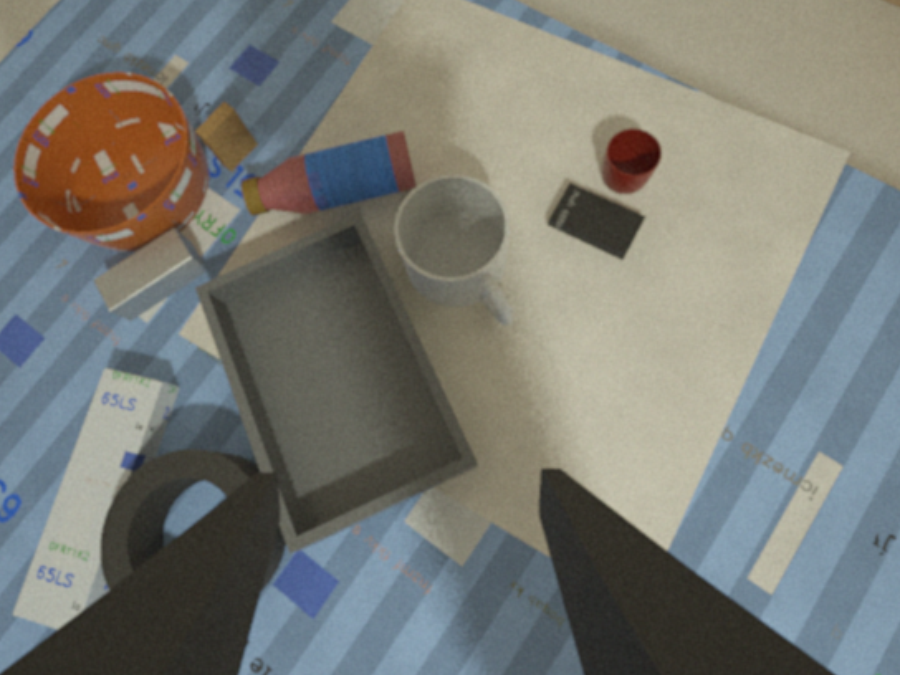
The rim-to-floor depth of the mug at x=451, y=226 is 6.1 cm.
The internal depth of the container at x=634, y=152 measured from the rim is 2.9 cm.
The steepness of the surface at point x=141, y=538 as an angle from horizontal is 90 degrees.
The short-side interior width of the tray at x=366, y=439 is 12.2 cm.
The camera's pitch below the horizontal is 76 degrees.
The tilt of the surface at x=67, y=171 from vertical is 11 degrees.
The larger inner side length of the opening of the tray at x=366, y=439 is 19.0 cm.
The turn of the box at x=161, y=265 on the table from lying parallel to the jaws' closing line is 33 degrees.
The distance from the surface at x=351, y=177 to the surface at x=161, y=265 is 16.5 cm.
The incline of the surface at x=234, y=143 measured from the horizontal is 90 degrees.
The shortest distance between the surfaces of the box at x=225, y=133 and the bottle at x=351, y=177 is 3.3 cm.
